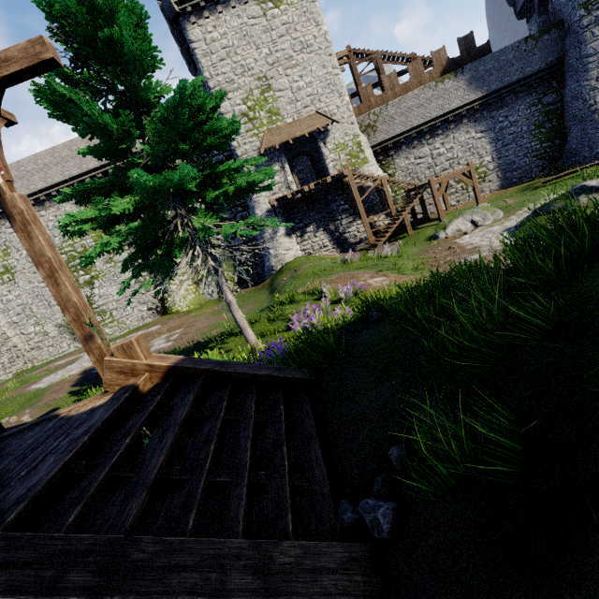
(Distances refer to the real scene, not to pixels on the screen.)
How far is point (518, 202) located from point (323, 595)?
23.6m

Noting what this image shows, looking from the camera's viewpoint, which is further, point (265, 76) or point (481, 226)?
point (265, 76)

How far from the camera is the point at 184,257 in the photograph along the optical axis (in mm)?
7973

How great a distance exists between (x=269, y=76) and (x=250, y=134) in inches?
169

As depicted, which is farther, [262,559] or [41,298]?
[41,298]

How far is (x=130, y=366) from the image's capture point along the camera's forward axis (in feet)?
14.5

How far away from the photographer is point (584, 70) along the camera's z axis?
21.0 metres

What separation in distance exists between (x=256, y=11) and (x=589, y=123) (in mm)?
25161

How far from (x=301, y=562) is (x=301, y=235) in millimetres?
24018

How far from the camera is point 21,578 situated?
1.64 metres

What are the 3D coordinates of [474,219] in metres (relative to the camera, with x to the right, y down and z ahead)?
(10.07, -4.62, 17.28)

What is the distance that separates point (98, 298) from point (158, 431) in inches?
1136

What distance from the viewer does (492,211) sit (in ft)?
57.0

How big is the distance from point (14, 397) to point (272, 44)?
92.9ft

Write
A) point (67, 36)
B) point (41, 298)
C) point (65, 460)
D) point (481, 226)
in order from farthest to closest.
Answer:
point (41, 298) → point (481, 226) → point (67, 36) → point (65, 460)

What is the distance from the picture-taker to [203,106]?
22.2ft

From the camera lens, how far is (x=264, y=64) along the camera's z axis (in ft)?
72.4

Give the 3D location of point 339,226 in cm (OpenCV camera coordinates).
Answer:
(326, -601, 2452)

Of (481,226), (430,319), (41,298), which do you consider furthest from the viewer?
(41,298)

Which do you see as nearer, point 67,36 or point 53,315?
point 67,36

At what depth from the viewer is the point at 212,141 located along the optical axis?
7.77m

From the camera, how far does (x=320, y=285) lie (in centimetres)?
1294

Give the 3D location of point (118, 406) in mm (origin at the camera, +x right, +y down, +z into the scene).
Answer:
(-2159, 1278, 3570)
